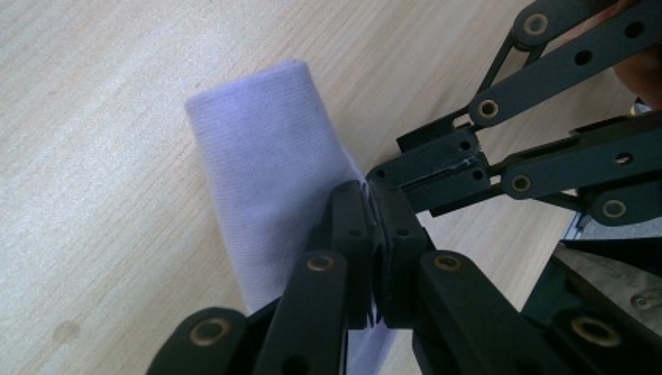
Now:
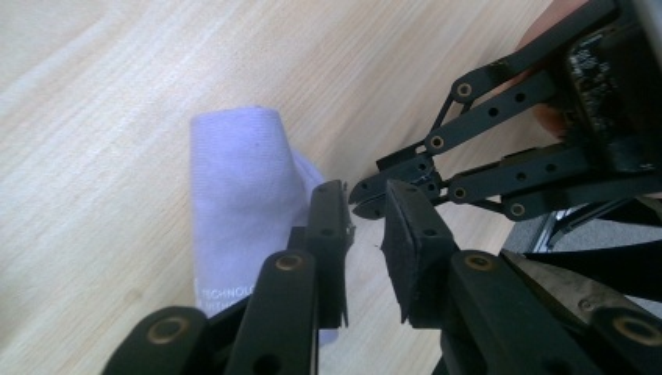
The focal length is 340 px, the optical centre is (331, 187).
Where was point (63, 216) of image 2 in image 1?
out of view
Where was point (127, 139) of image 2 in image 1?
[45, 116]
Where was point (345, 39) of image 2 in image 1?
out of view
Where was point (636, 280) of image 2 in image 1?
out of view
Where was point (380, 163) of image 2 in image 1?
[402, 141]
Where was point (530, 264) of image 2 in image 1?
[570, 254]
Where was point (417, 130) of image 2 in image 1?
[451, 97]
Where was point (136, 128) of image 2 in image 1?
[58, 101]
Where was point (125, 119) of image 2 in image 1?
[40, 87]
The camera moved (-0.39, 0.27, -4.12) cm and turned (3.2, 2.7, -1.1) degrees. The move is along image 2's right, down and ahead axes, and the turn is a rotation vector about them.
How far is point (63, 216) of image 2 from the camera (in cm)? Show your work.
Same point in image 1: out of view, so can't triangulate
Depth by eye ≈ 12.4 cm
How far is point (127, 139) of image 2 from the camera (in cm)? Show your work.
Same point in image 1: (45, 116)
Lens distortion: small
Without the rotation = (45, 116) rotated by (-3.2, -2.7, 1.1) degrees = (21, 127)
Shift in x = 21 - 127 = -106 px
Pixels from centre = 21 - 331 = -310 px
Depth = (focal length × move right - pixels from centre × move ahead) / shift = (340 × (-0.39) - (-310) × (-4.12)) / (-106) = (-132.6 - 1277.2) / (-106) = -1409.8 / (-106) = 13.3 cm
